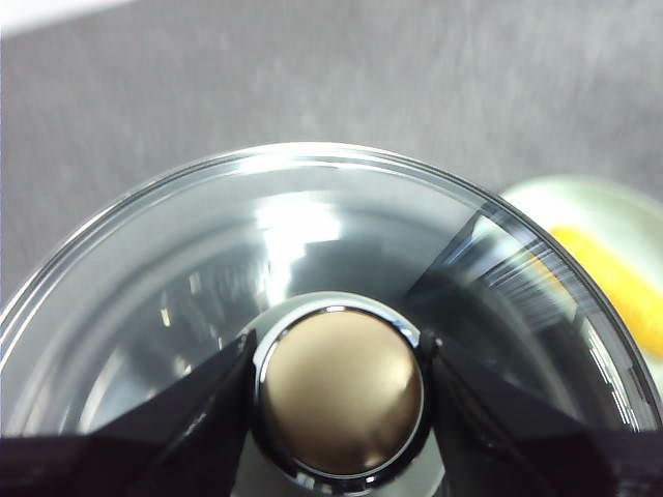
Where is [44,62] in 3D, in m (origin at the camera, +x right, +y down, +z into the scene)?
(-0.299, -0.190, 0.478)

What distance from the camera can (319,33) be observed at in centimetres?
52.6

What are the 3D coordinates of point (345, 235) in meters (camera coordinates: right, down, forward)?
(0.003, -0.006, 0.193)

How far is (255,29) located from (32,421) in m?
0.47

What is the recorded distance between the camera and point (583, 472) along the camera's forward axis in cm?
6.2

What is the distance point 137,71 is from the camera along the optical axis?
477 millimetres

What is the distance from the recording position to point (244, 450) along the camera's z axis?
0.12 metres

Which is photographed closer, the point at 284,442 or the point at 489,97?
the point at 284,442

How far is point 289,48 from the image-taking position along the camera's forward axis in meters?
0.51

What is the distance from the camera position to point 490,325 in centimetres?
18.5

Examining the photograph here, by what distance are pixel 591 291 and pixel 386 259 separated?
0.253 feet

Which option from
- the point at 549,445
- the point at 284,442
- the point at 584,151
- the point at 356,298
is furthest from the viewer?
the point at 584,151

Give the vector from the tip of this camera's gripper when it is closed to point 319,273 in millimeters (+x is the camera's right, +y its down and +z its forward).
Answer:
(-8, -17, 59)

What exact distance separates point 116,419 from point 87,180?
0.38 m

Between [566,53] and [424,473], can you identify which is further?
[566,53]

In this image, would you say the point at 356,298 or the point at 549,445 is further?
the point at 356,298

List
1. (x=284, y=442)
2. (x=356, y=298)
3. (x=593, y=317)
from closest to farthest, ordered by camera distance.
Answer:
(x=284, y=442) < (x=356, y=298) < (x=593, y=317)

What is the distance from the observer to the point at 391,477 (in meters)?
0.10

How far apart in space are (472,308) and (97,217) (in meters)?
0.15

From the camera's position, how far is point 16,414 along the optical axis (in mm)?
156

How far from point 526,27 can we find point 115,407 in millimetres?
576

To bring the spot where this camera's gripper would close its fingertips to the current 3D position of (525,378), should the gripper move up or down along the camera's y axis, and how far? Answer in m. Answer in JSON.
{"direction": "down", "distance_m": 0.022}

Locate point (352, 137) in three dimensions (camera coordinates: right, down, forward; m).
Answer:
(0.013, -0.107, 0.447)

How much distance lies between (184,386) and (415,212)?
0.402ft

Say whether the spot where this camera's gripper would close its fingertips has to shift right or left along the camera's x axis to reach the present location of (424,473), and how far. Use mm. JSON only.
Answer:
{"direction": "right", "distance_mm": 23}

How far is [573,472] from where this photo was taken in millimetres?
65

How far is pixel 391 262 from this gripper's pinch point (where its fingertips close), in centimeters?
6.7
